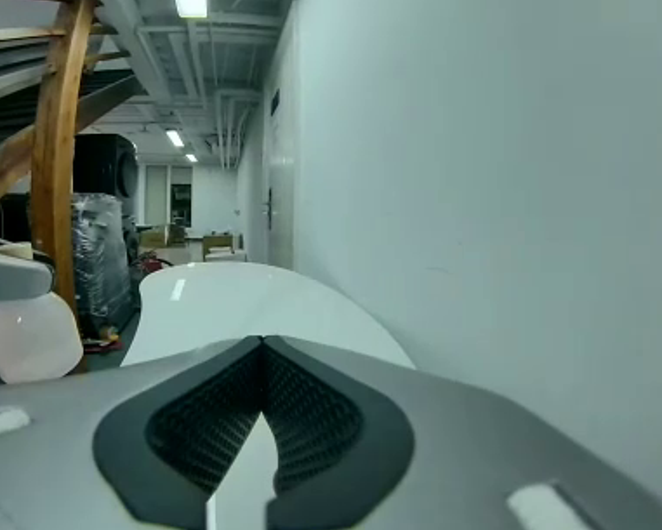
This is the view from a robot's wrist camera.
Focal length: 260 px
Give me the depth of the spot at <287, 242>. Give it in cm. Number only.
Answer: 141.2
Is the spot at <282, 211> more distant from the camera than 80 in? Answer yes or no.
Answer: no
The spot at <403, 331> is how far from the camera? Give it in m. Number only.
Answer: 0.552
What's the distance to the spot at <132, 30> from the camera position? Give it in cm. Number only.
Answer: 101.1
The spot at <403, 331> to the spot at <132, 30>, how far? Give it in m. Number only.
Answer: 2.274
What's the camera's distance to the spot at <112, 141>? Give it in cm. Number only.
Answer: 161.9
